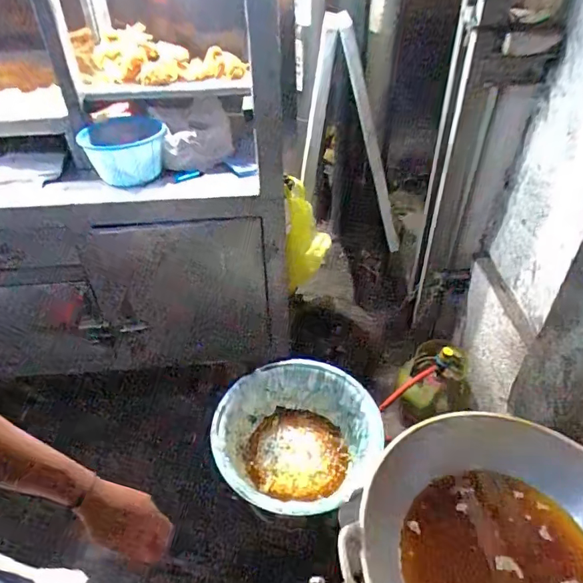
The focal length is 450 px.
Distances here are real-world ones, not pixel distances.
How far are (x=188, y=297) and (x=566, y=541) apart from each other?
1.027m

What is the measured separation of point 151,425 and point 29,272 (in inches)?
21.05

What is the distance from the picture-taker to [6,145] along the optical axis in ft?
3.962

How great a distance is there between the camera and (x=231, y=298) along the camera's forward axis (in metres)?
1.297

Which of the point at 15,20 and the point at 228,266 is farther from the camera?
the point at 15,20

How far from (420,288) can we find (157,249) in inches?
42.30

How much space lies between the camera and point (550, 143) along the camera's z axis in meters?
1.211

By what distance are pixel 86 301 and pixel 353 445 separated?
33.18 inches

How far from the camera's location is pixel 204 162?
1223 mm

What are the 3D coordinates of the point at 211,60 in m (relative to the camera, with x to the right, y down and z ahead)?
(-0.231, -0.663, 1.293)

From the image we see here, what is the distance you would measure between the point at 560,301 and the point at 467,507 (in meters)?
0.586

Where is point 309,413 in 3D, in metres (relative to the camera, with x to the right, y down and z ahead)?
(0.051, 0.337, 1.248)

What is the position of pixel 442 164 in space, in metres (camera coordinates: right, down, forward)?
(0.612, -0.514, 1.824)

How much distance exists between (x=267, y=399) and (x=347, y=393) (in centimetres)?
22.1

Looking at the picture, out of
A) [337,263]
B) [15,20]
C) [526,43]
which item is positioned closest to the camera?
[526,43]

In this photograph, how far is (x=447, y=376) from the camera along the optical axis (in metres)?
1.583

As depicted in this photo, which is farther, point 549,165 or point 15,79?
point 15,79

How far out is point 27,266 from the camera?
1226 millimetres

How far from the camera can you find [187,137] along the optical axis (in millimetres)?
1190

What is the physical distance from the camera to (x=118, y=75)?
52.94 inches

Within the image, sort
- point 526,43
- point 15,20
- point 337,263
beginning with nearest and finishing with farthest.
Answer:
point 526,43 < point 15,20 < point 337,263

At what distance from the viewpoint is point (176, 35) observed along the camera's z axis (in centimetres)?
183.7

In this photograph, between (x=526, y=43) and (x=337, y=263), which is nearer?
(x=526, y=43)
